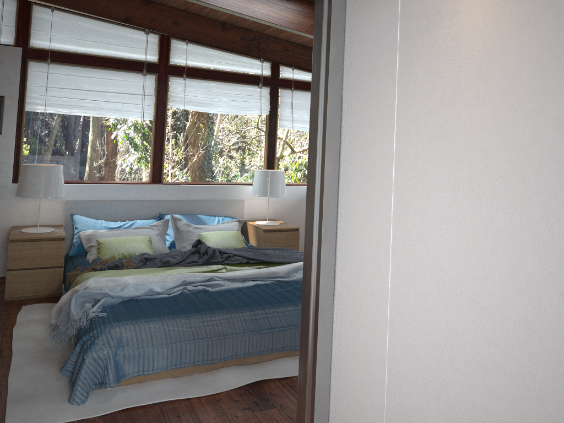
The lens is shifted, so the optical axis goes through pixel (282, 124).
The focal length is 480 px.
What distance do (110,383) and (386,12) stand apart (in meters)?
2.36

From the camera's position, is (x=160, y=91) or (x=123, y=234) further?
(x=160, y=91)

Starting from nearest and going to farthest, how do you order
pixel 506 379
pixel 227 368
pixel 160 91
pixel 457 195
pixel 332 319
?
pixel 506 379 → pixel 457 195 → pixel 332 319 → pixel 227 368 → pixel 160 91

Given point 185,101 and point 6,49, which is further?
point 185,101

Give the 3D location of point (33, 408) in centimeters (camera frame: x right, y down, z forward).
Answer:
(-122, 140, 236)

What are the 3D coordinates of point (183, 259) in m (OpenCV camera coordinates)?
(-0.80, 1.10, 3.90)

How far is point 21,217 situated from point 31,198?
19 centimetres

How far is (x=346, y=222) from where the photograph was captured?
130cm

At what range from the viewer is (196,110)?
5416 millimetres

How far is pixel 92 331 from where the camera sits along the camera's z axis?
8.97 feet

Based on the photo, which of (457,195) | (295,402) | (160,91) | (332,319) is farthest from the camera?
(160,91)

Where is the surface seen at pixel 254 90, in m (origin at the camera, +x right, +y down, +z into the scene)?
(-0.33, -0.41, 5.76)

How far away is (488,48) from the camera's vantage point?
3.04 feet

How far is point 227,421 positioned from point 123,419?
0.50 metres

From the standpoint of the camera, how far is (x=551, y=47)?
0.81 meters

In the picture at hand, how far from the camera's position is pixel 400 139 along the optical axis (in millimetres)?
1133

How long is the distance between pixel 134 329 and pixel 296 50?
13.4ft

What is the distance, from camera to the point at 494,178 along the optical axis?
90cm

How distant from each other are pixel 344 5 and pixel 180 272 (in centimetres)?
284

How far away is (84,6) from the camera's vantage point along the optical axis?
4973mm

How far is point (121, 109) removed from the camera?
5.04 metres

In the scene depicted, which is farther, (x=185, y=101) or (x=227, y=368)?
(x=185, y=101)

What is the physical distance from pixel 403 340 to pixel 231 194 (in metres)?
4.48
